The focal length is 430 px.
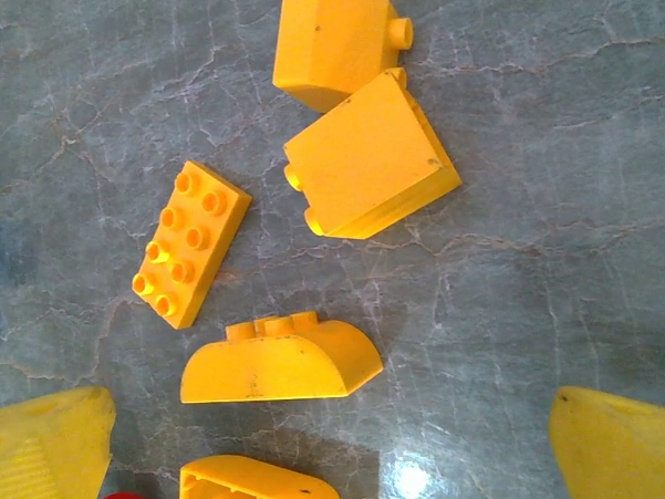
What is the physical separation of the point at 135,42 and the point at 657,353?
239mm

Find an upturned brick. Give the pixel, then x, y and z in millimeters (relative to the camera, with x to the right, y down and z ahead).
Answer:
[256, 488], at (-26, 82, 148)

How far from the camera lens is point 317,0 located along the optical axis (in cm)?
12.6

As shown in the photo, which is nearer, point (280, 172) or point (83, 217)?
point (280, 172)

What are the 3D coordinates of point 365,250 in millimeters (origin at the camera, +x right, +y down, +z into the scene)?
(12, 0, 152)

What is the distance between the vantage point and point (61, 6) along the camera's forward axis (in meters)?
0.230

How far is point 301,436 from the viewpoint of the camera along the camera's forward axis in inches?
6.42

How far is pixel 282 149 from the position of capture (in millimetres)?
168

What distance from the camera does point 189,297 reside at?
17.6 cm

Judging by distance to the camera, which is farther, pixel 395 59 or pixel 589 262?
pixel 395 59

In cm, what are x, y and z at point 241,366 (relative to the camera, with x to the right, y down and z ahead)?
(-2.9, 3.7, 13.7)

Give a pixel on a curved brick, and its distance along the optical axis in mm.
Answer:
(281,365), 130 mm

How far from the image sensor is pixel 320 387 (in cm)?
12.5

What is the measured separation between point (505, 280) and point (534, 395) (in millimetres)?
35

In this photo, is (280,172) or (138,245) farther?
(138,245)

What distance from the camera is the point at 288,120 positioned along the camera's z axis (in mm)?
167

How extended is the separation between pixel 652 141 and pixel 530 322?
0.059 metres

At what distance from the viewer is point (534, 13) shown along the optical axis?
12.9 centimetres

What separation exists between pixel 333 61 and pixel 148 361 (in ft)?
0.506
